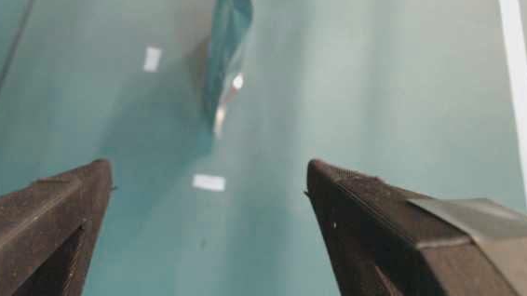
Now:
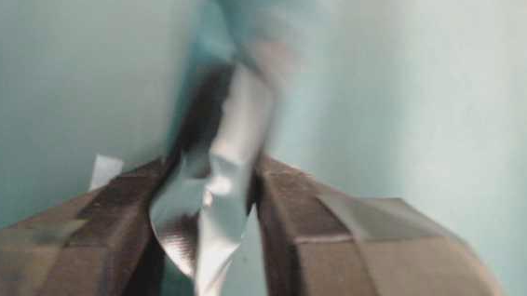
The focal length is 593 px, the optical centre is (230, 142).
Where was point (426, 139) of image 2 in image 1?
[318, 60]
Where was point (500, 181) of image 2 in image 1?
[351, 79]
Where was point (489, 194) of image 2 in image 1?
[345, 84]
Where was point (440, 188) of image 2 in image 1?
[322, 81]
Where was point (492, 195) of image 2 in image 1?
[346, 84]
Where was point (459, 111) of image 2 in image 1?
[336, 48]
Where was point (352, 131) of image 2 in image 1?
[283, 56]
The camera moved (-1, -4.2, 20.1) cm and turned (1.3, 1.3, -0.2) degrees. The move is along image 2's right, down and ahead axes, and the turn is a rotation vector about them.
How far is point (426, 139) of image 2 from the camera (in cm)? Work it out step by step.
In image 1: (318, 60)
Lens distortion: small
Without the rotation = (318, 60) rotated by (-1.3, -1.3, 0.2) degrees = (304, 74)
Shift in x = 304 - 426 = -122 px
Pixels from centre = 304 - 230 = 74 px
Depth = (focal length · move right - pixels from centre · move ahead) / shift = (593 · (-1) - 74 · 20.1) / (-122) = (-593 - 1487.4) / (-122) = -2080.4 / (-122) = 17.1 cm
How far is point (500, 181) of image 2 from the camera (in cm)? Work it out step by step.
In image 1: (351, 79)
Lens distortion: small
Without the rotation = (351, 79) rotated by (-1.3, -1.3, 0.2) degrees = (337, 93)
Shift in x = 337 - 500 = -163 px
Pixels from centre = 337 - 230 = 107 px
Depth = (focal length · move right - pixels from centre · move ahead) / shift = (593 · (-1) - 107 · 20.1) / (-163) = (-593 - 2150.7) / (-163) = -2743.7 / (-163) = 16.8 cm
